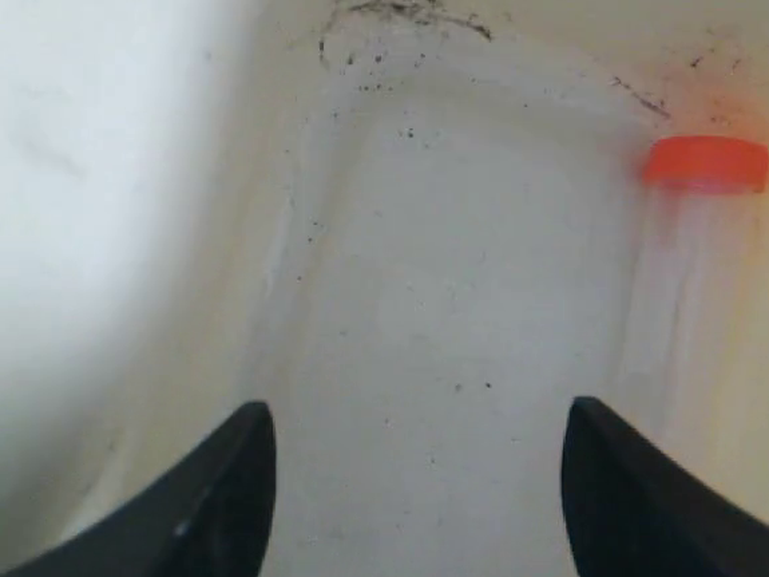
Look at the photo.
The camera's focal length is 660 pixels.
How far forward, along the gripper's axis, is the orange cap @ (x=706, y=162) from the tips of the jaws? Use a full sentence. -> Looking down the gripper's axis, the fingertips are behind the orange cap @ (x=706, y=162) by 11 centimeters.
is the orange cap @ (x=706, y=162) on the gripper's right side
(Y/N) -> Y.
